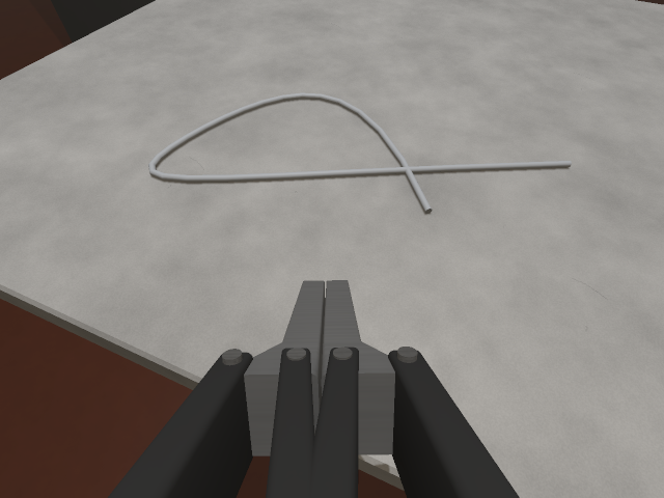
The end-effector-frame vertical offset from the gripper line to the spot at pixel (135, 187) comes out to 0.03 meters up.
The end-effector-frame vertical offset from the gripper line to the spot at pixel (416, 98) comes out to 0.09 meters up.
The end-effector-frame vertical offset from the gripper line to the spot at pixel (67, 186) comes out to 0.03 meters up.
Measured left/right from the fingertips, the spot at pixel (416, 98) sits 0.07 meters to the right.
The spot at pixel (135, 187) lies ahead of the gripper tips, along the gripper axis, by 0.10 meters.
Measured along the approach axis, the fingertips are short of the spot at pixel (416, 98) by 0.20 meters.
Measured along the approach axis, the fingertips are short of the spot at pixel (67, 186) by 0.10 meters.
In this image, the spot at pixel (67, 186) sits on the gripper's left.
